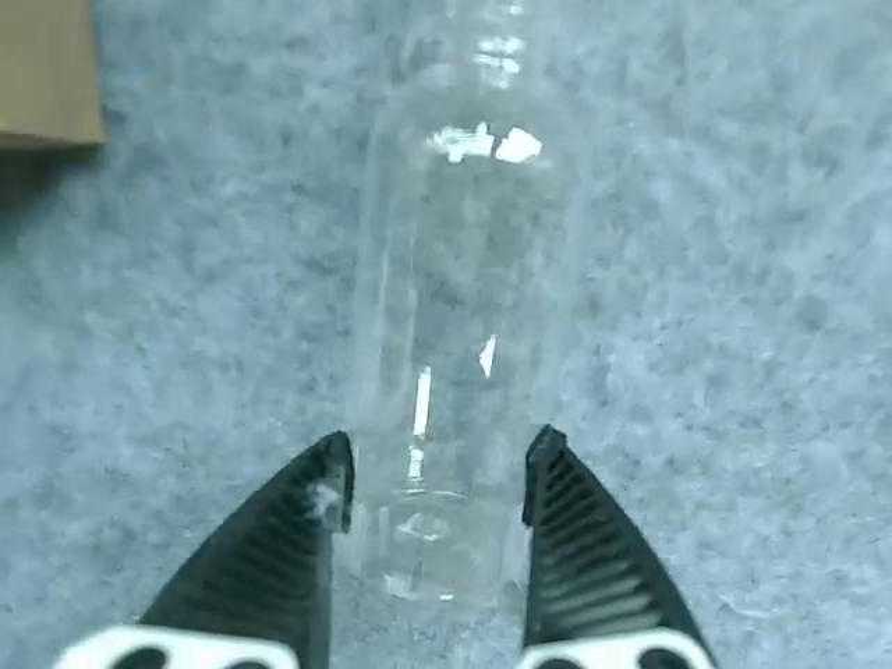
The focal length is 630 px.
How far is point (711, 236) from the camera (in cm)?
13.8
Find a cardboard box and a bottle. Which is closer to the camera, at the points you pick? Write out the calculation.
Cardboard box: at (50, 108), depth ≈ 10.8 cm
Bottle: at (466, 268), depth ≈ 13.8 cm
Depths: 10.8 < 13.8
Answer: cardboard box
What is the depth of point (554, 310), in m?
0.14
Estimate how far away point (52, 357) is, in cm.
14.0
